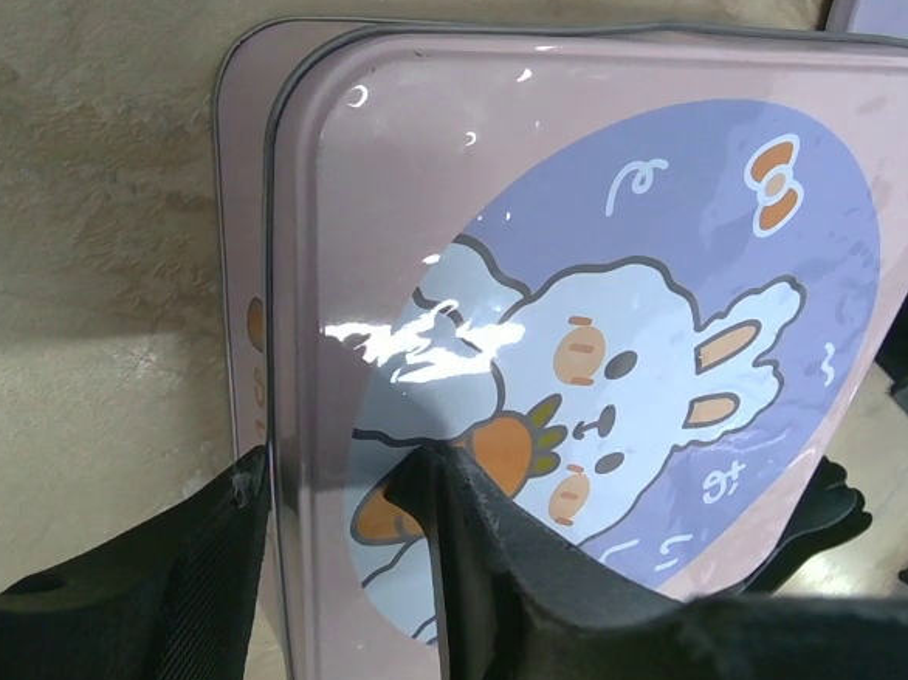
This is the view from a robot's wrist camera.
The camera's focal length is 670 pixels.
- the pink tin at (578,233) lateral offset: 4.4 cm right.
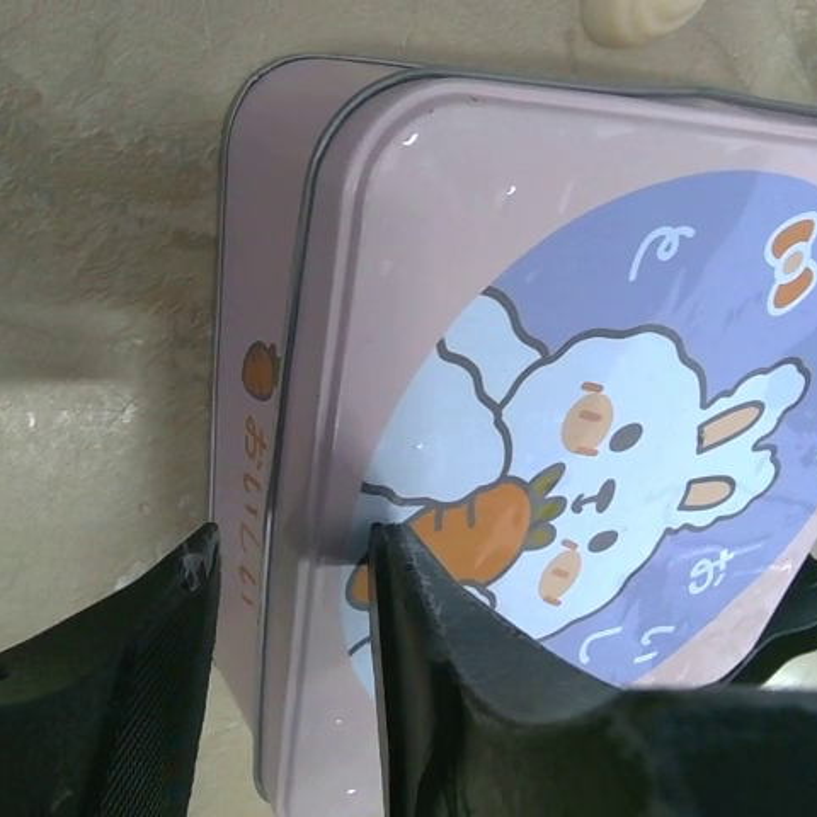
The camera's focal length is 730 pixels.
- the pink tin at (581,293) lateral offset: 5.3 cm right.
